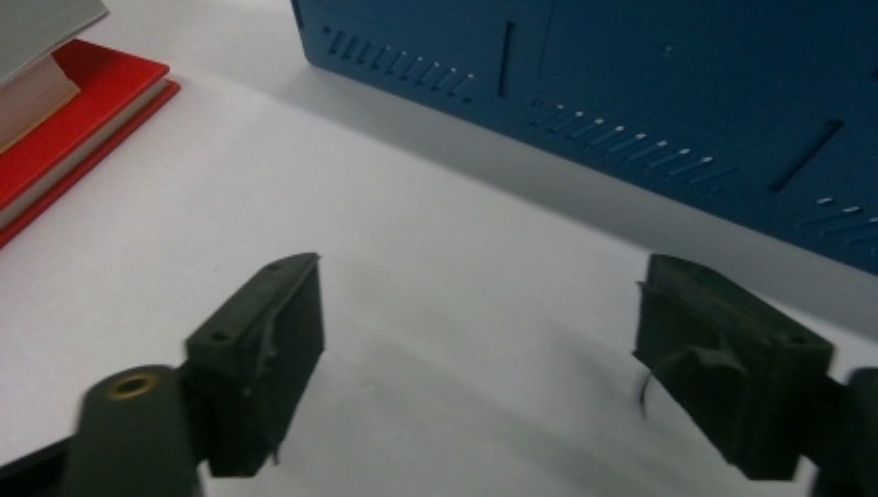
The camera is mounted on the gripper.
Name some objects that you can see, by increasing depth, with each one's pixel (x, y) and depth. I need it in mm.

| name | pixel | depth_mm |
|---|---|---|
| blue plastic basket | [763, 117] | 111 |
| white book | [40, 90] | 142 |
| red book | [119, 92] | 155 |

